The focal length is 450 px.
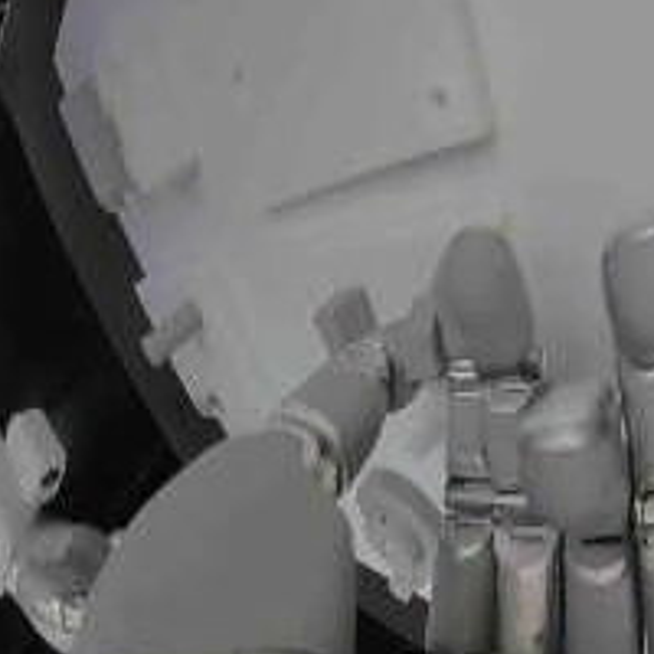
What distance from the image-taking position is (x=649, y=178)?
0.267 feet

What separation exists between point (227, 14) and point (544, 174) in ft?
0.389

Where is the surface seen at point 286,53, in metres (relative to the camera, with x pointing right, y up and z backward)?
(-0.015, 0.071, -0.135)

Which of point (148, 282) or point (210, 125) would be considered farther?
point (148, 282)

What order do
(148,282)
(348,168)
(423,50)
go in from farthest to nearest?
(148,282), (348,168), (423,50)

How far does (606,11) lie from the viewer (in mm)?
75

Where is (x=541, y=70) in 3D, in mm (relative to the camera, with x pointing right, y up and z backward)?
(48, 51, -91)

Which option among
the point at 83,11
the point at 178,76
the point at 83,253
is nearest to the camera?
the point at 178,76

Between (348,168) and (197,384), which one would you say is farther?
(197,384)

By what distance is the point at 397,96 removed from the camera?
11.3 centimetres

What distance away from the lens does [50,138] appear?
1.394 ft

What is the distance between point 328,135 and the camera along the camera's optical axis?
0.449ft

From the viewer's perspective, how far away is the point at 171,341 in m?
0.254

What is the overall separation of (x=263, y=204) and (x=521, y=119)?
108 mm

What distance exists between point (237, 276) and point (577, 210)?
0.561 feet

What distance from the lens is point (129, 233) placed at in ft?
1.078

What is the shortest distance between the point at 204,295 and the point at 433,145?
0.180 meters

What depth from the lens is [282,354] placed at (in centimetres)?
23.0

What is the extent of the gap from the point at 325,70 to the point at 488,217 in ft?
0.197

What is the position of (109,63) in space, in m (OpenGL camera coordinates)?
(-0.117, 0.112, -0.210)

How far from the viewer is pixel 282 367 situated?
23.5cm

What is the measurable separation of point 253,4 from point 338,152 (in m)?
0.052
